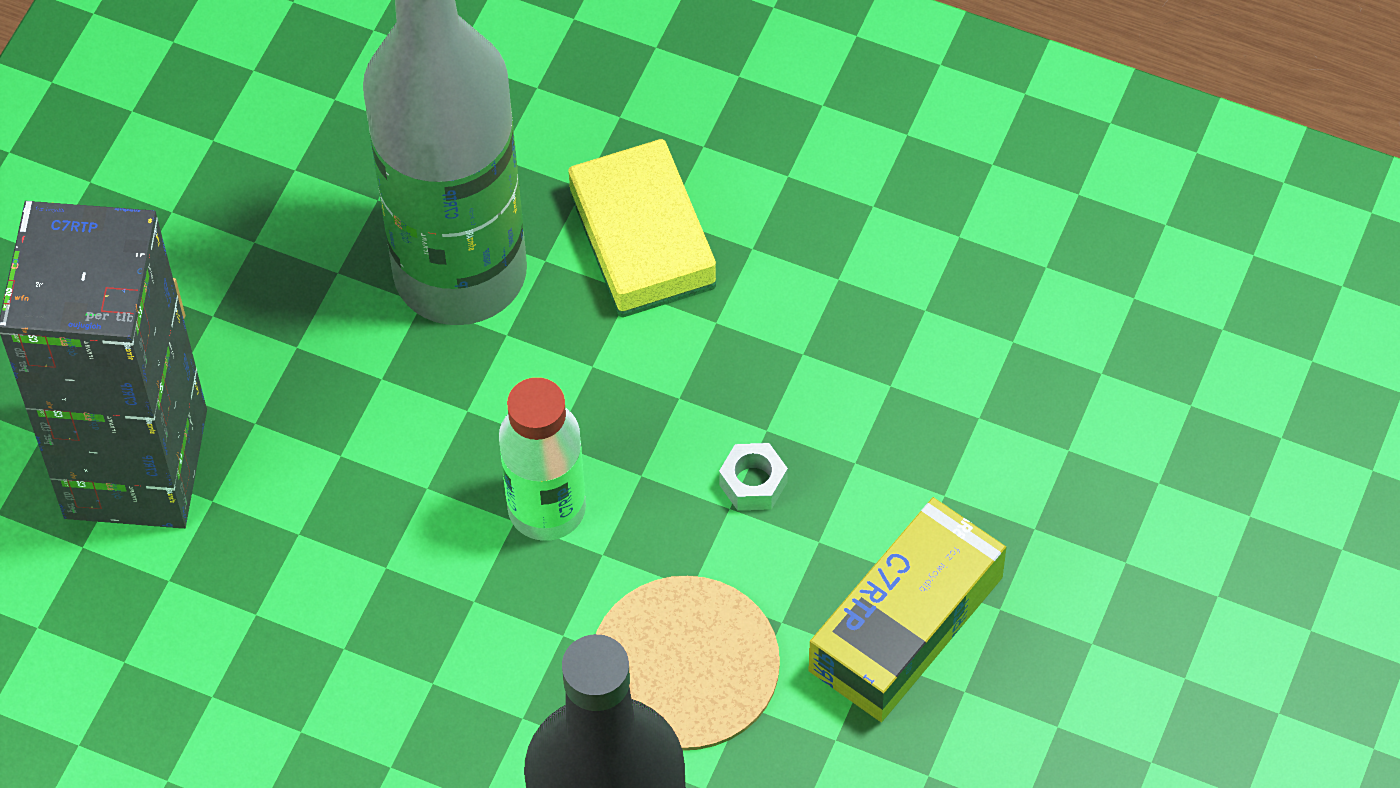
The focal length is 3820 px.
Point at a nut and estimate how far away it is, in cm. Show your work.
Location: (758, 460)
Edge pixels: (719, 477), (786, 477)
Size in the image = 786 - 719 = 67 px
True size ~ 3.6 cm
Depth = focal length * true size / size in the image = 3820 * 3.6 / 67 = 205.3 cm
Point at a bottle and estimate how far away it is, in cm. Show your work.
Location: (542, 461)
Edge pixels: (502, 462), (581, 454)
Size in the image = sqrt((581 - 502)**2 + (462 - 454)**2) = 79 px
True size ~ 4.1 cm
Depth = focal length * true size / size in the image = 3820 * 4.1 / 79 = 198.3 cm
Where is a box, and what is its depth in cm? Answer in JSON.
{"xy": [104, 362], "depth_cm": 192.0}
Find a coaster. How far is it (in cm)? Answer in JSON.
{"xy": [697, 656], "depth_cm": 203.2}
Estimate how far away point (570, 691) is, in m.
1.705
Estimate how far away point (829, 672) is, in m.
2.012
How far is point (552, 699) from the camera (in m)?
2.026
